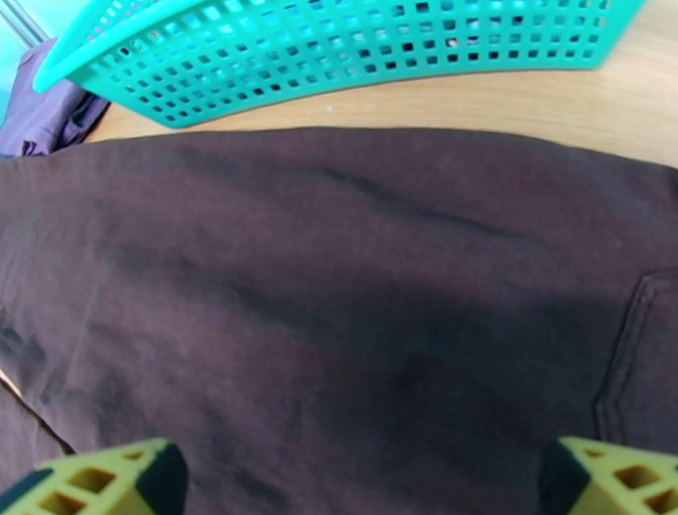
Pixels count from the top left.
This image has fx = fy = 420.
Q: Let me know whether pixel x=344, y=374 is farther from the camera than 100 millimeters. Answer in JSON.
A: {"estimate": true}
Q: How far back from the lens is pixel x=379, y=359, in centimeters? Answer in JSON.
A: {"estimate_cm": 15.4}
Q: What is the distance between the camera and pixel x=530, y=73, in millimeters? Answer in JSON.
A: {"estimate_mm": 188}
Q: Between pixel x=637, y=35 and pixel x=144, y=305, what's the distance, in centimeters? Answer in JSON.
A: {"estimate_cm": 34.4}
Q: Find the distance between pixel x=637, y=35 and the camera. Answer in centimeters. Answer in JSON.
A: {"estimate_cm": 17.9}
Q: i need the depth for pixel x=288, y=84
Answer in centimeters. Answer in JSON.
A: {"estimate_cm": 20.6}
